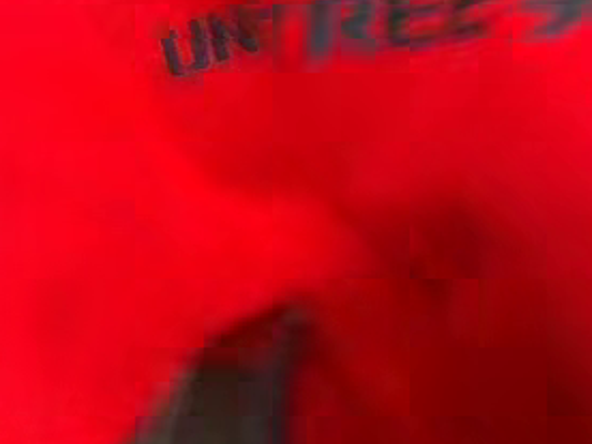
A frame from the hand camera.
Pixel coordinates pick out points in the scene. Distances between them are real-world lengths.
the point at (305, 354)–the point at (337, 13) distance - 0.035 m
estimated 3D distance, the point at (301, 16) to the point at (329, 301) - 0.029 m
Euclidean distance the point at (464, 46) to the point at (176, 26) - 0.032 m
